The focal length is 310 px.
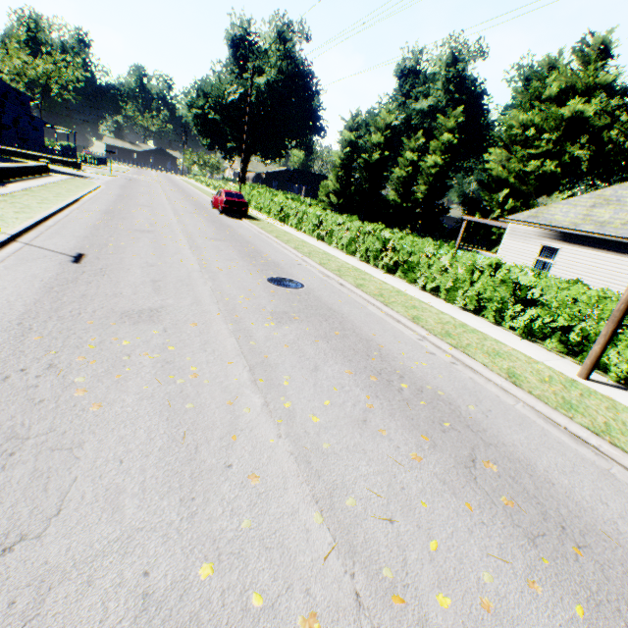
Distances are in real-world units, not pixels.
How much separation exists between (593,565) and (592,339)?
5.89 m

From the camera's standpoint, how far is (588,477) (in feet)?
12.9

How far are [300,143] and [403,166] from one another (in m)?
27.1

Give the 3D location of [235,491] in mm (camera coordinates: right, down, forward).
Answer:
(-694, 1577, 2795)

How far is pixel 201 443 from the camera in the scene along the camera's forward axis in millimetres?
3215

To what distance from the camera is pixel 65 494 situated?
2486 mm

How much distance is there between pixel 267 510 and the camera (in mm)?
2684

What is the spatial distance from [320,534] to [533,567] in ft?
6.09

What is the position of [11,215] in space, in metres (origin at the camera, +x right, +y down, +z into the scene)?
(-9.55, -3.11, 9.91)

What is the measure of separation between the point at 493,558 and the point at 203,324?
5.03m

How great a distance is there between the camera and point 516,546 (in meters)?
2.84

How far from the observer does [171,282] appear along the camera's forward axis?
293 inches

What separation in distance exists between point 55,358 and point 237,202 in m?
19.3

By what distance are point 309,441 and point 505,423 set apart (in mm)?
3128

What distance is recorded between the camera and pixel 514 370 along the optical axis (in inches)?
249

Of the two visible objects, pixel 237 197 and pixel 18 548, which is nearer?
pixel 18 548

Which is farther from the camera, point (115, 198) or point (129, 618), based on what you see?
point (115, 198)

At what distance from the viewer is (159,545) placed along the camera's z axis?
2283 millimetres

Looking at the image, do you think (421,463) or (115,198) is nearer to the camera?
(421,463)

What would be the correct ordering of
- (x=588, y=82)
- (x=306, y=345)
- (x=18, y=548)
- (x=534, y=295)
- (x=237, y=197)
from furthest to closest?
(x=588, y=82) > (x=237, y=197) > (x=534, y=295) > (x=306, y=345) > (x=18, y=548)

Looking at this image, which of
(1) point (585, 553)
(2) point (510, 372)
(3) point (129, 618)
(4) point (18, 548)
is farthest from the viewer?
(2) point (510, 372)

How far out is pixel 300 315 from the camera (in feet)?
23.2

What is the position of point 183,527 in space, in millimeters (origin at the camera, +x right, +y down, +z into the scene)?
(-1012, 1649, 2426)
